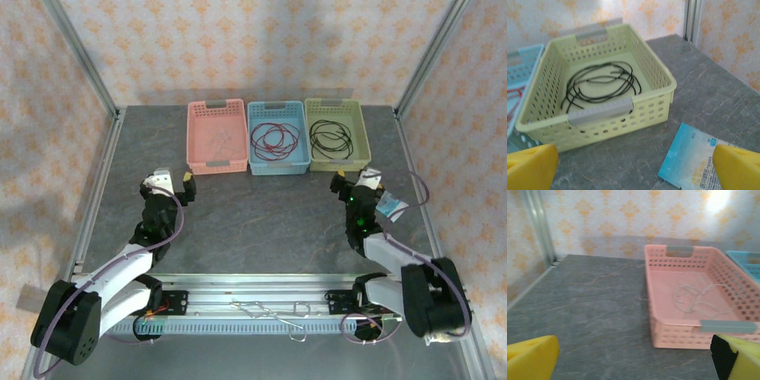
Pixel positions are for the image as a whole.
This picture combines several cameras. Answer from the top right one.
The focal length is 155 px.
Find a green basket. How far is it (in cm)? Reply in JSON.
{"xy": [625, 122], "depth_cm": 22.9}
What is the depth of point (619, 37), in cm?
42.2
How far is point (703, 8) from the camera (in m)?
0.451
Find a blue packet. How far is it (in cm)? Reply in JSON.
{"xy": [692, 158], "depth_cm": 20.3}
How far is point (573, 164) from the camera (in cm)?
22.5
